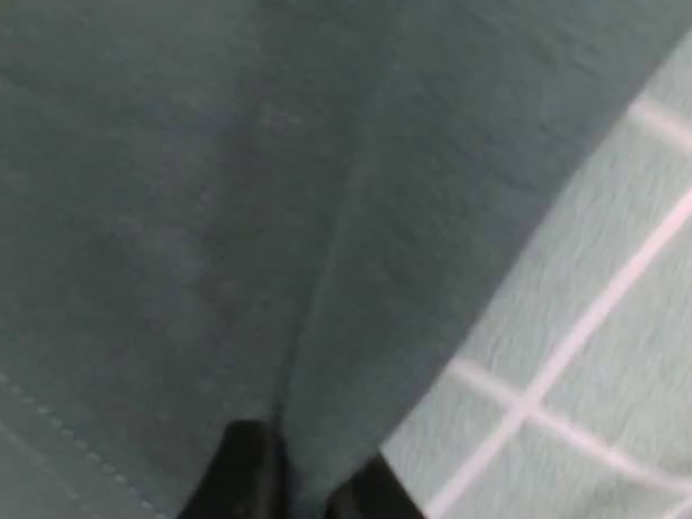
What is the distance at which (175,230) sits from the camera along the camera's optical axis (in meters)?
0.143

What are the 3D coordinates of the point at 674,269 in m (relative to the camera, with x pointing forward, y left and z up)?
(0.155, -0.049, -0.001)

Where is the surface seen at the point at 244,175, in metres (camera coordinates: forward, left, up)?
(0.138, 0.014, 0.012)

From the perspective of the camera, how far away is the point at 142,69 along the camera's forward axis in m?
0.134

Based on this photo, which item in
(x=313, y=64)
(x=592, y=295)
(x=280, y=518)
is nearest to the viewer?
(x=280, y=518)

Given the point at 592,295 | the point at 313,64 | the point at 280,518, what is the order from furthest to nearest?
the point at 592,295
the point at 313,64
the point at 280,518

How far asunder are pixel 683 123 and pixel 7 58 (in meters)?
0.094

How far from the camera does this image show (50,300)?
148mm

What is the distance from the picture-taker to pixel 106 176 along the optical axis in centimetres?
14.1

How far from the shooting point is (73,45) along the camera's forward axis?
13.3 centimetres

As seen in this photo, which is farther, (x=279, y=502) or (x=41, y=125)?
(x=41, y=125)

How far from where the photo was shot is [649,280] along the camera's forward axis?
0.156 m

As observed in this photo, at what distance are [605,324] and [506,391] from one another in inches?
0.75

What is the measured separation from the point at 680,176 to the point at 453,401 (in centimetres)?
5.0

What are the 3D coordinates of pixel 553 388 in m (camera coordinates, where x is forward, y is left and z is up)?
(0.166, -0.033, -0.021)

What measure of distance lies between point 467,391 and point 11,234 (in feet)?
0.249

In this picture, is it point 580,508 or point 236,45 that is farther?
point 580,508

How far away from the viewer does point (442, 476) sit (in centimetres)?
17.4

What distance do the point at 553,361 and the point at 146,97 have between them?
0.250 feet

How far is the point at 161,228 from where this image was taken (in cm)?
14.3

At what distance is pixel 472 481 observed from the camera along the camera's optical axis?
17.5cm

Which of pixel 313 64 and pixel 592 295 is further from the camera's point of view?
pixel 592 295
